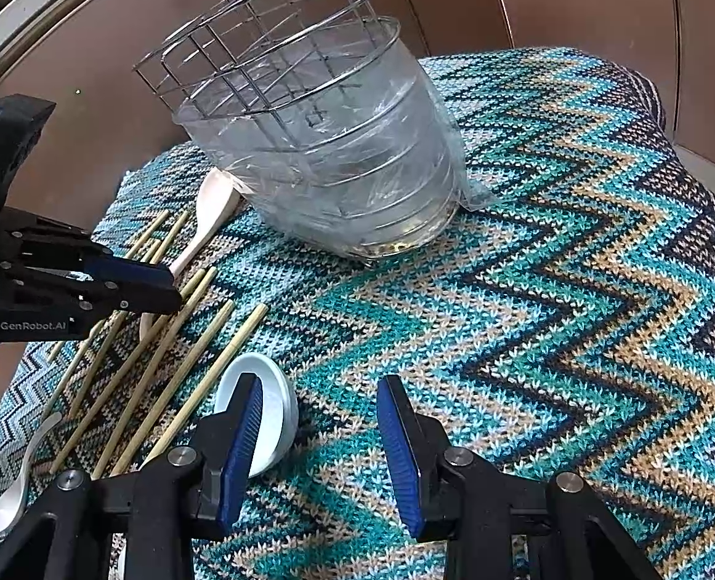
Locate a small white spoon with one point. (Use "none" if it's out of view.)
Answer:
(21, 476)
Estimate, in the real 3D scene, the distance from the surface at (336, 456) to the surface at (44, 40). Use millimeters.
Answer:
573
